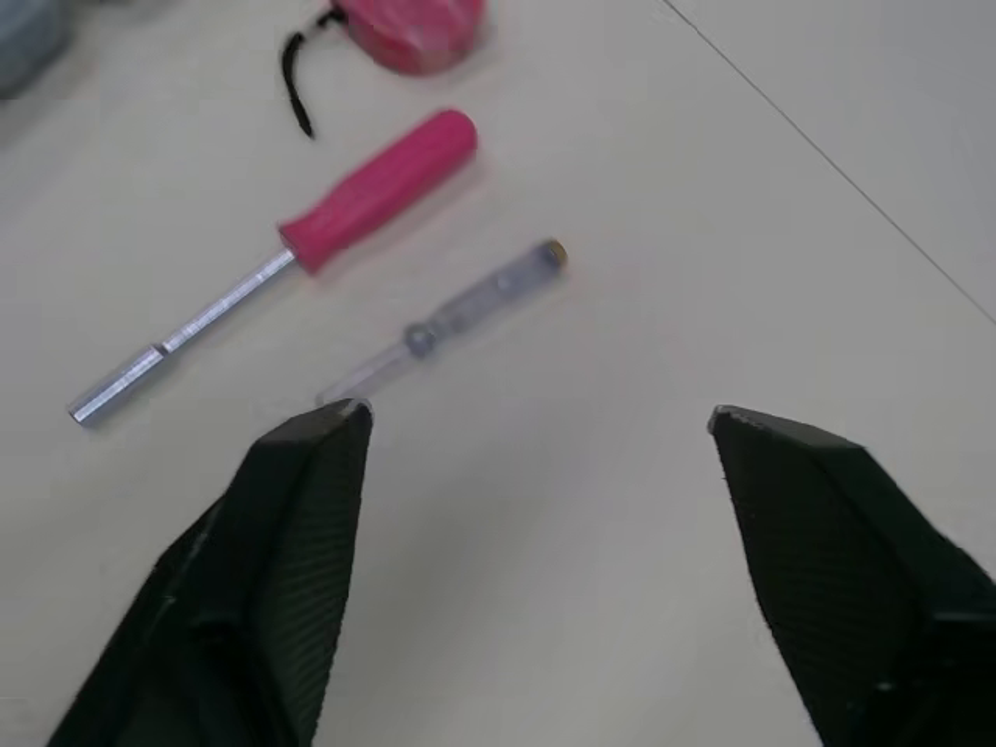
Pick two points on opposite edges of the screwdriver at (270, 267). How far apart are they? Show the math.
Real span ≈ 17.6 cm
Edges: (68, 412), (472, 123)
Apparent span = √((472 − 68)² + (412 − 123)²) = 497 px
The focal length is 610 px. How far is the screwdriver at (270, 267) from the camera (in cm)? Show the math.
Depth = focal length × real span ÷ apparent span = 610 × 17.6 ÷ 497 = 21.6 cm
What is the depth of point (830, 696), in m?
0.07
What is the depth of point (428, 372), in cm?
22.7
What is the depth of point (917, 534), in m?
0.06
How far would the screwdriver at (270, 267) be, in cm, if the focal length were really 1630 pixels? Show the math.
Depth = focal length × real span ÷ apparent span = 1630 × 17.6 ÷ 497 = 57.7 cm
